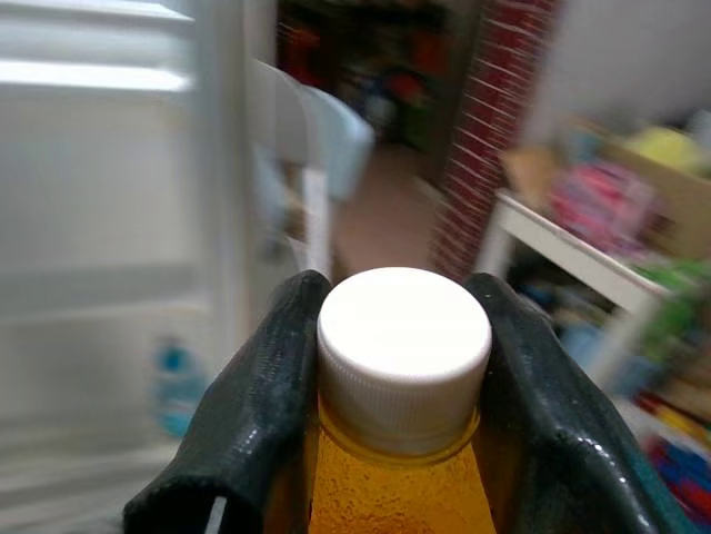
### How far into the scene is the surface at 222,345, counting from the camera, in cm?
48.7

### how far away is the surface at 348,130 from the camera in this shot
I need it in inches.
38.0

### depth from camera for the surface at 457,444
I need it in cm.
7.2

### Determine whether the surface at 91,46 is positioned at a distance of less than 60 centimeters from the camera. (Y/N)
Y.

